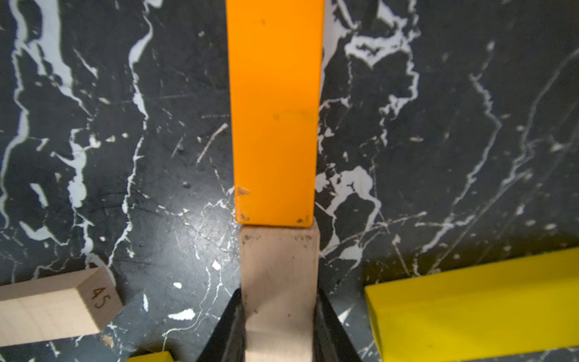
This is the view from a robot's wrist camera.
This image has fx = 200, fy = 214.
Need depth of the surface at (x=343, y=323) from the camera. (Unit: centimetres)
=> 10.0 cm
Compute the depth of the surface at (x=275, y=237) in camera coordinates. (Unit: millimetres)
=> 72 mm
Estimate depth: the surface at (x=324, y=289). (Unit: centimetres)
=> 9.5 cm
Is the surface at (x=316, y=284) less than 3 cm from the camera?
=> No
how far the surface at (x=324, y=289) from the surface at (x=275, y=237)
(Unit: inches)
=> 1.7 in
